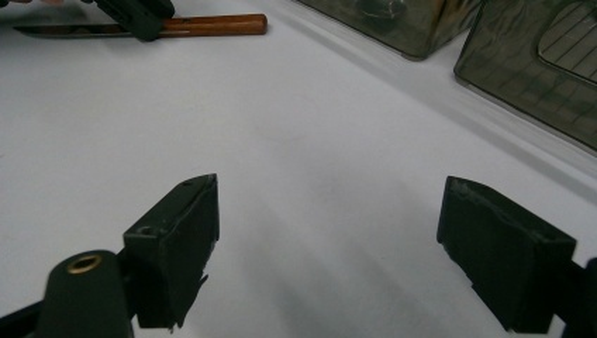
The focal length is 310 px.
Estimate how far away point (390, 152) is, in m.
0.16
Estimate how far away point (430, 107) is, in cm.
17.9
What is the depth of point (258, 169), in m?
0.16
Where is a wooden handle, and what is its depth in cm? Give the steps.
Pixel: (249, 24)
Endpoints: (163, 27), (266, 24)
Size in pixels = sqrt((266 - 163)^2 + (27 - 24)^2) = 103 px
True size: about 7.9 cm
Depth = focal length * true size / size in pixels = 310 * 7.9 / 103 = 23.8 cm
